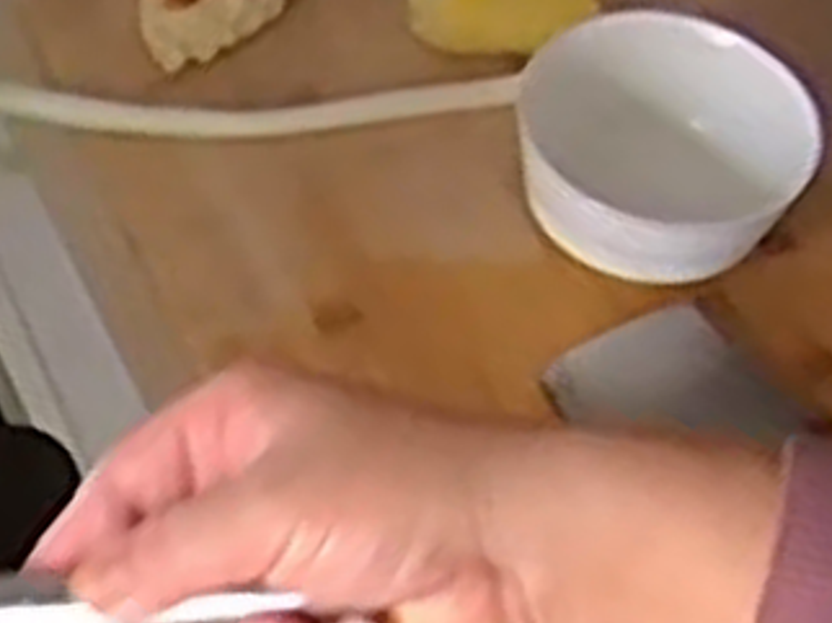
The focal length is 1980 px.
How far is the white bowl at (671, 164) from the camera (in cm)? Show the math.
Edge pixels: (517, 143), (826, 143)
Real span ≈ 13.3 cm
Span in pixels = 826 - 517 = 309 px
Depth = focal length × real span / span in pixels = 1980 × 13.3 / 309 = 85.2 cm
